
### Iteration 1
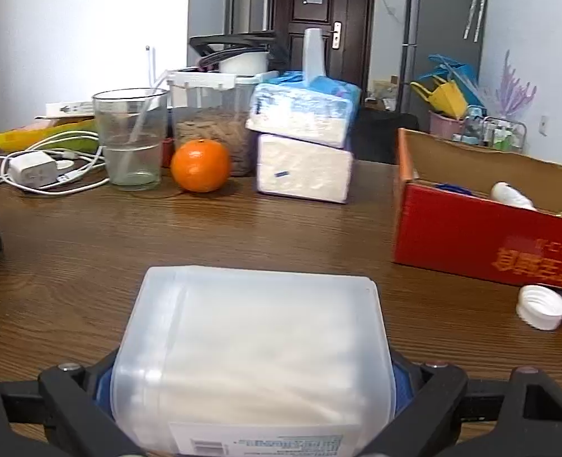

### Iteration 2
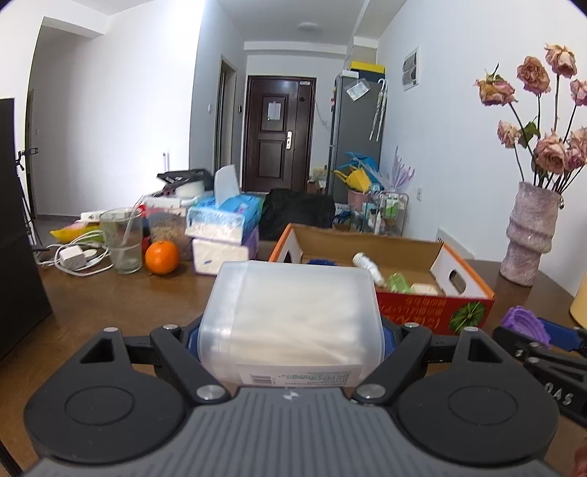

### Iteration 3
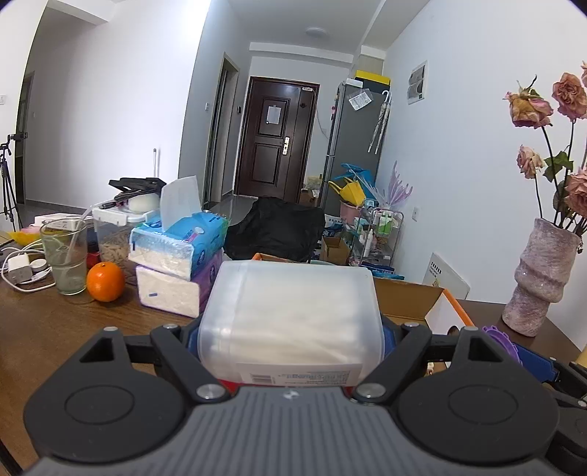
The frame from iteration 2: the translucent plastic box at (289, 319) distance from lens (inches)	4
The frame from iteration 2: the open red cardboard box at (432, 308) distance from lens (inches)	13
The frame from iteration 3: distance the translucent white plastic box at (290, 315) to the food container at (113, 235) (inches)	15
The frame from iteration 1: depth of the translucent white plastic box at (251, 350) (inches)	4
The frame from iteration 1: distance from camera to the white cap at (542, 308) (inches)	10
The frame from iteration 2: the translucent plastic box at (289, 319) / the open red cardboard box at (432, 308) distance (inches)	11
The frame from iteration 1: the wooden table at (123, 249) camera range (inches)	13
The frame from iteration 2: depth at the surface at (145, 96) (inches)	88
